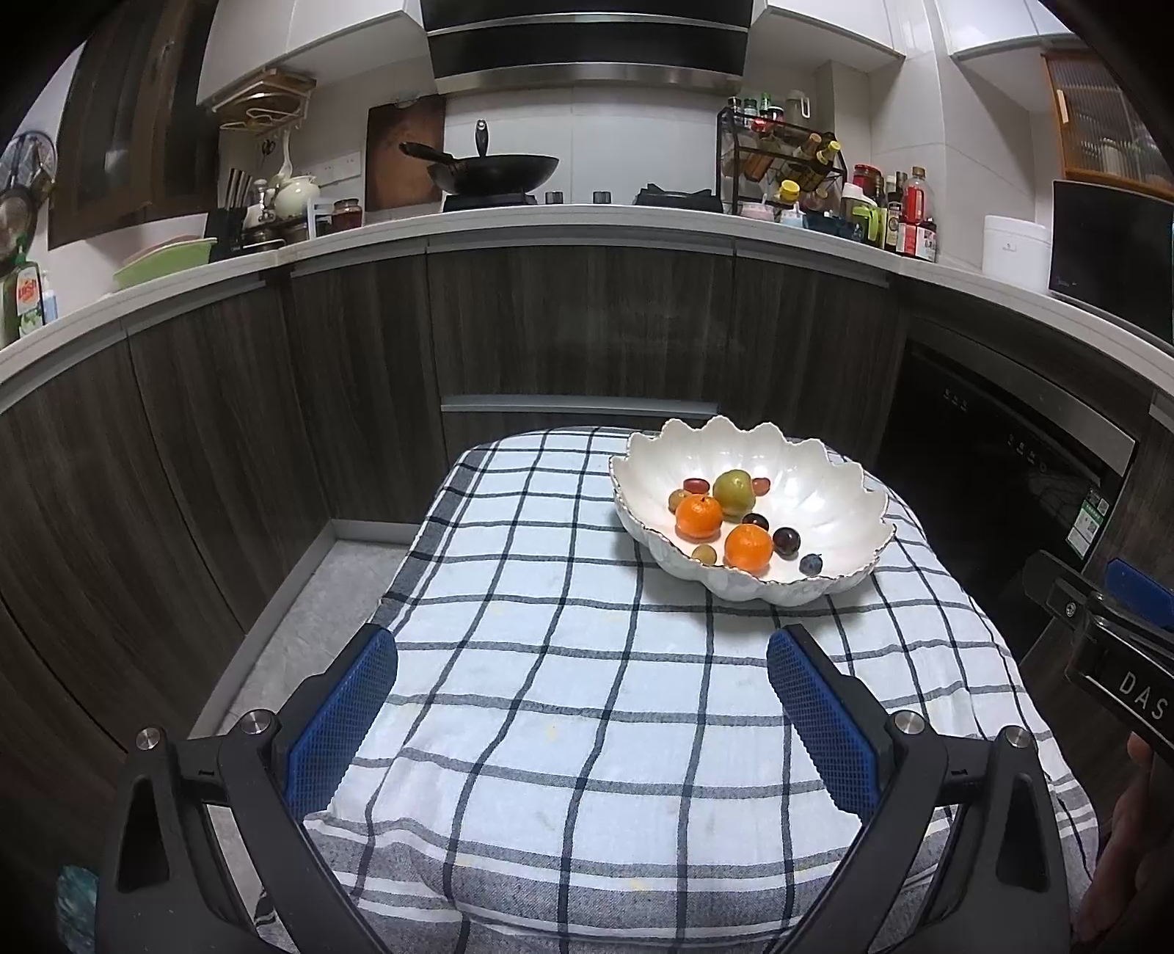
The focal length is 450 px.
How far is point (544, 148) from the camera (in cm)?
103.4
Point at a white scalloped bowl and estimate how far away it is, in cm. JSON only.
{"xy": [843, 508], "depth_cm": 42.7}
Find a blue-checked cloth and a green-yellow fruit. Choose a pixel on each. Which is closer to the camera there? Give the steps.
Blue-checked cloth: at (587, 696), depth ≈ 28.4 cm
Green-yellow fruit: at (733, 491), depth ≈ 43.5 cm
Compare the depths: 28.4 < 43.5
Closer to the camera: blue-checked cloth
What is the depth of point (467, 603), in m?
0.356
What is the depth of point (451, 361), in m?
0.869
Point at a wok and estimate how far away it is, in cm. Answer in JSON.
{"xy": [500, 173], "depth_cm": 80.8}
